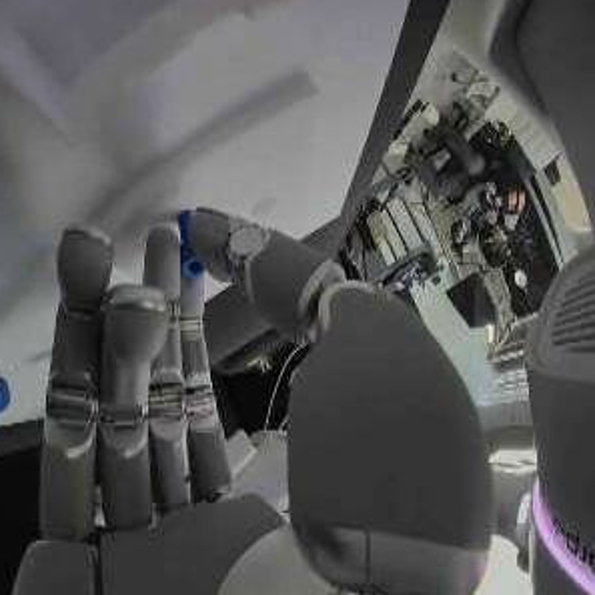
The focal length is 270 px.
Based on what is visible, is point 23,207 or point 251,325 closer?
point 23,207

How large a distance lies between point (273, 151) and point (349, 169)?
3.35 inches

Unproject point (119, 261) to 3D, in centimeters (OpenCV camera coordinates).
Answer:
(-8.6, -1.7, 11.3)

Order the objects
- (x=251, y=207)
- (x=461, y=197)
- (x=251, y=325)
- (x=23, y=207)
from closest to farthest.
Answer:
(x=23, y=207), (x=251, y=207), (x=251, y=325), (x=461, y=197)

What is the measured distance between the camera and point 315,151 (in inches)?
5.71

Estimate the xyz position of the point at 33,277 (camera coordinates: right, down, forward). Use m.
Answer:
(-0.111, -0.011, 0.078)

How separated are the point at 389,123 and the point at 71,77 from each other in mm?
188

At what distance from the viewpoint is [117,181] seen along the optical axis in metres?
0.080

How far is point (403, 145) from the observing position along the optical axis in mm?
2055

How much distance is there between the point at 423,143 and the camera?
87.50 inches

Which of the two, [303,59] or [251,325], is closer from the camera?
[303,59]

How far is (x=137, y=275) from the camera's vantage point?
132mm

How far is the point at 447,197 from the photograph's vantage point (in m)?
2.353

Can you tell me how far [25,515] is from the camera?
22.2 cm

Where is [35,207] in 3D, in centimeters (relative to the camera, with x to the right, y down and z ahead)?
(-8.5, -2.9, 6.1)

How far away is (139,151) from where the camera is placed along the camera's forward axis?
78 millimetres

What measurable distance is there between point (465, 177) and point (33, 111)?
2.655 m

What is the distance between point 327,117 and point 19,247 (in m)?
0.144

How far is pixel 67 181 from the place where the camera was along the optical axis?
0.065 metres

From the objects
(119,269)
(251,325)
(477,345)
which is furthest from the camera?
(477,345)

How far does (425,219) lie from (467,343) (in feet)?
4.099

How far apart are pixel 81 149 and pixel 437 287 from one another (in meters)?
3.411

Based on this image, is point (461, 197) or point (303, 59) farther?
point (461, 197)
